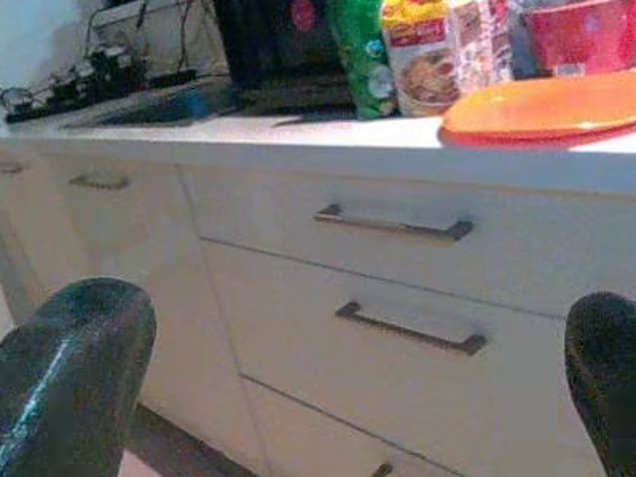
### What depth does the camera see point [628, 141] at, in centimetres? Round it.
Around 47 cm

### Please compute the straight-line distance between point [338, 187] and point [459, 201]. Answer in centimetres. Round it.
Around 15 cm

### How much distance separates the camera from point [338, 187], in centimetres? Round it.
Around 68 cm

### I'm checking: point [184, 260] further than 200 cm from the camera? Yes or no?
No

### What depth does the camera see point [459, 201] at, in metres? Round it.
Around 0.58 m

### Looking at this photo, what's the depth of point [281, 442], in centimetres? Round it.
Around 101 cm

